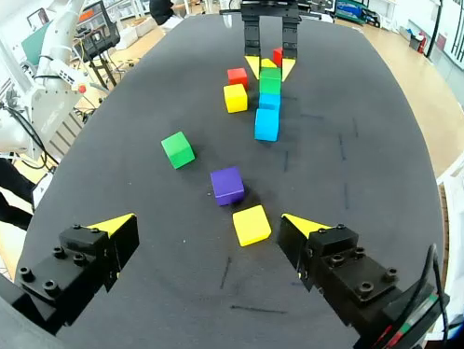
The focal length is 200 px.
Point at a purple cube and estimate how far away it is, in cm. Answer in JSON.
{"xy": [226, 184], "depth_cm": 20.0}
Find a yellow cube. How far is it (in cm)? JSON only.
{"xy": [251, 224], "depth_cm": 17.2}
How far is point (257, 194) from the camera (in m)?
0.22
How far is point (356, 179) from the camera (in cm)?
20.7
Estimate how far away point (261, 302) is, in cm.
14.8
